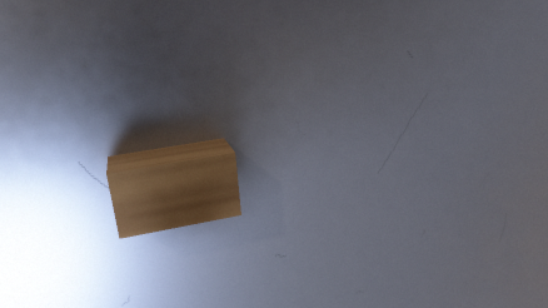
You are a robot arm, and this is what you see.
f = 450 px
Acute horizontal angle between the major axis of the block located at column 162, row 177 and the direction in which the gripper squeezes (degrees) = 7 degrees
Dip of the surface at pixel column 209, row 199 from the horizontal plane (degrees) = 0 degrees
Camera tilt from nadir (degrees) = 25 degrees
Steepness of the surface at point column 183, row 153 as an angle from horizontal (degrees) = 90 degrees
